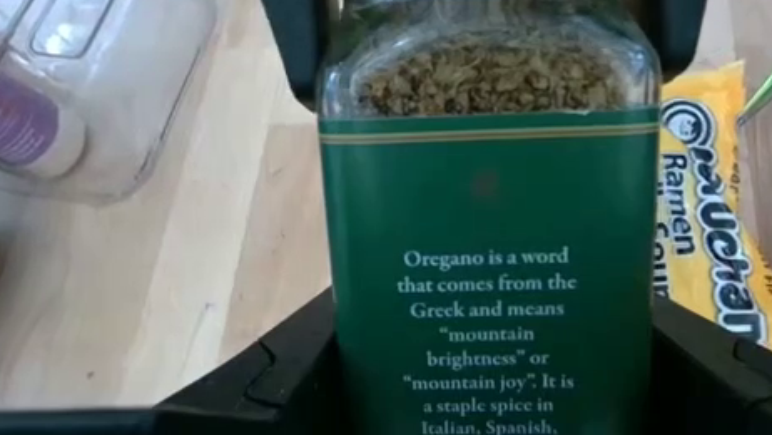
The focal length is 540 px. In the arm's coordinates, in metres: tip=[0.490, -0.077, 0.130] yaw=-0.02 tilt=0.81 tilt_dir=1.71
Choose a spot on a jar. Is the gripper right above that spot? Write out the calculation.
Jar: at (492, 71)
Going straight down, the gripper lands at: (473, 289)
Error right in the image ≈ 0.008 m
Error up in the image ≈ 0.008 m
Image right, in the arm's axes = (cos(yaw), sin(yaw)) = (cos(-0.02), sin(-0.02)) = (1.000, -0.020)
Image up, in the arm's axes = (-sin(yaw), cos(yaw)) = (0.020, 1.000)
Move = error right * image right + error up * image up = 0.008 * (1.000, -0.020) + 0.008 * (0.020, 1.000) = (0.008, 0.008) m
Target = tip + move = (0.490, -0.077) + (0.008, 0.008) = (0.498, -0.069) m
Length of the move = sqrt(0.008^2 + 0.008^2) = 0.011 m
Lined up (within 0.02 m)? 0.011 < 0.02, so yes
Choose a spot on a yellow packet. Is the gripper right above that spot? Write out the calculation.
Yellow packet: at (714, 275)
Going straight down, the gripper lands at: (473, 289)
Error right in the image ≈ 0.075 m
Error up in the image ≈ 0.023 m
Image right, in the arm's axes = (cos(yaw), sin(yaw)) = (cos(-0.02), sin(-0.02)) = (1.000, -0.020)
Image up, in the arm's axes = (-sin(yaw), cos(yaw)) = (0.020, 1.000)
Move = error right * image right + error up * image up = 0.075 * (1.000, -0.020) + 0.023 * (0.020, 1.000) = (0.075, 0.021) m
Target = tip + move = (0.490, -0.077) + (0.075, 0.021) = (0.565, -0.056) m
Length of the move = sqrt(0.075^2 + 0.021^2) = 0.078 m
Lined up (within 0.02 m)? 0.078 >= 0.02, so no
